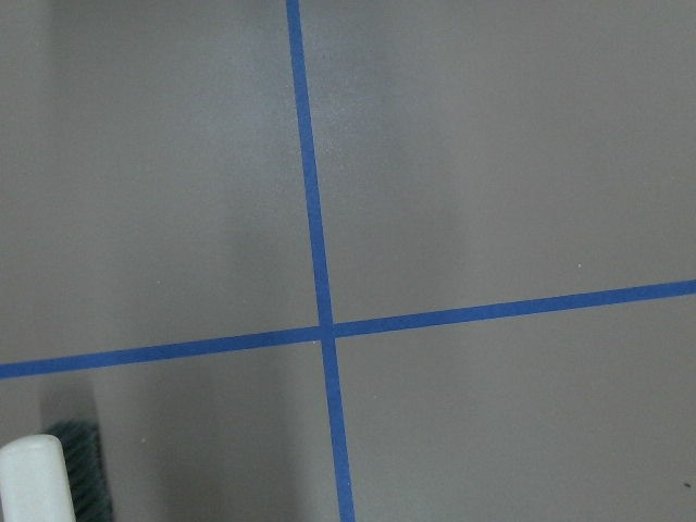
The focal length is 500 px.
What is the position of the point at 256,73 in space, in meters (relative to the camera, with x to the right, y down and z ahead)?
(-0.070, -0.139, 0.376)

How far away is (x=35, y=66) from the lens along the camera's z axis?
0.376m

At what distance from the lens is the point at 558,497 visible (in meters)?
0.336

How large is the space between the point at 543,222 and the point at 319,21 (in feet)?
0.738

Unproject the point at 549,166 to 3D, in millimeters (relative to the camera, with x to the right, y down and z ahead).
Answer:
(146, -68, 368)

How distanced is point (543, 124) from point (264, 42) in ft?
0.711

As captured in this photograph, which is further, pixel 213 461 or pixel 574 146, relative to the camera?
pixel 574 146

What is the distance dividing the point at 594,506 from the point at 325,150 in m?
0.307

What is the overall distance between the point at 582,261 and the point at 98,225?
347 mm

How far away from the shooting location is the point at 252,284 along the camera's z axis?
356 millimetres

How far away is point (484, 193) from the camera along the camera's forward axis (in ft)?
1.197

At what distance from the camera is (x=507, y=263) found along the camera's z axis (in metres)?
0.358

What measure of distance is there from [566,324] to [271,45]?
0.297 meters

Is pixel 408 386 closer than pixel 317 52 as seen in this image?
Yes

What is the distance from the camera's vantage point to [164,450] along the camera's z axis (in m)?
0.340

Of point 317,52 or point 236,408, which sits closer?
point 236,408

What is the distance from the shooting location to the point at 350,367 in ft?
1.141

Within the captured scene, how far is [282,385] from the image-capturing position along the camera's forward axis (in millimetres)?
346

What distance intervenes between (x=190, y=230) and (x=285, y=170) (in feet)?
0.264

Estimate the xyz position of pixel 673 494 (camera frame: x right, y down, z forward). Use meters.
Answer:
(0.218, 0.158, 0.336)

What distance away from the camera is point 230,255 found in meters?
0.358
